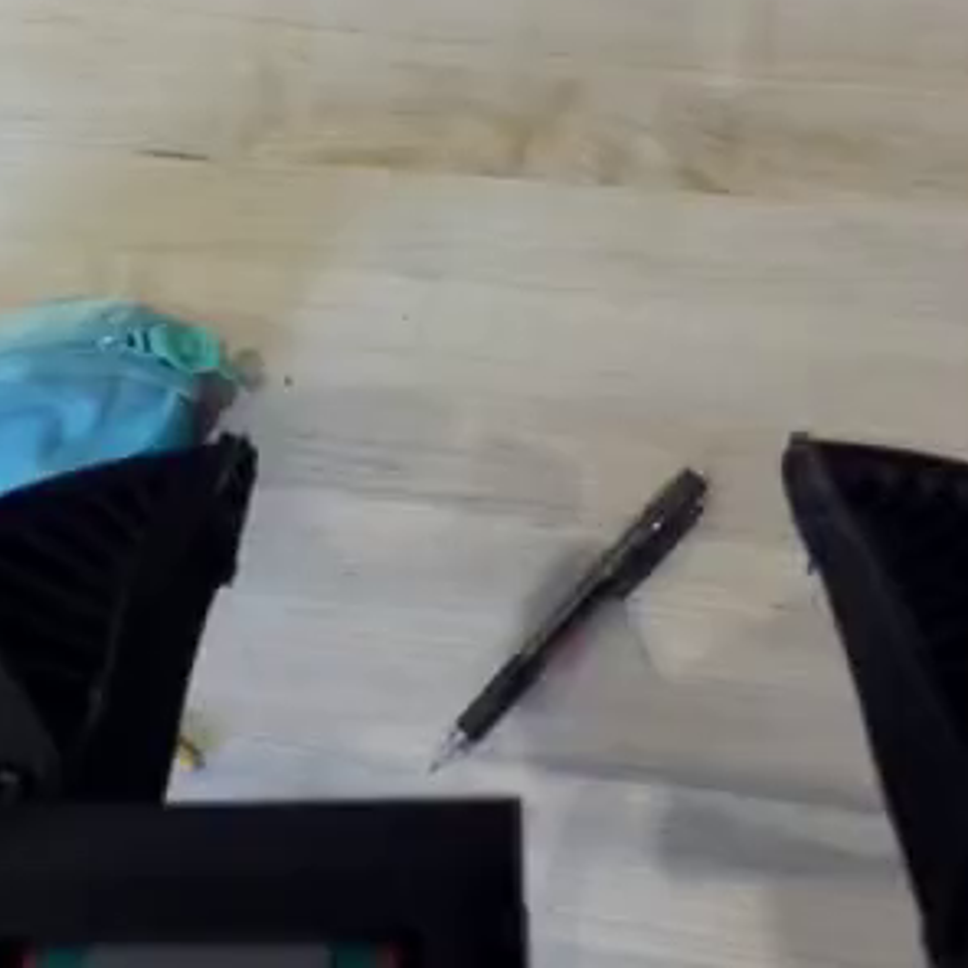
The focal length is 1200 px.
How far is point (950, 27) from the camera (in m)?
0.48
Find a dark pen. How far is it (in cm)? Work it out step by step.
Location: (613, 577)
Edge pixels: (440, 766), (703, 479)
Size in pixels = √((703 − 440)² + (766 − 479)²) = 389 px
Real size ≈ 14.5 cm
Depth = focal length × real size / size in pixels = 1200 × 14.5 / 389 = 44.7 cm
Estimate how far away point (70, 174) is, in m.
0.52
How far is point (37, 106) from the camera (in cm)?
53.2
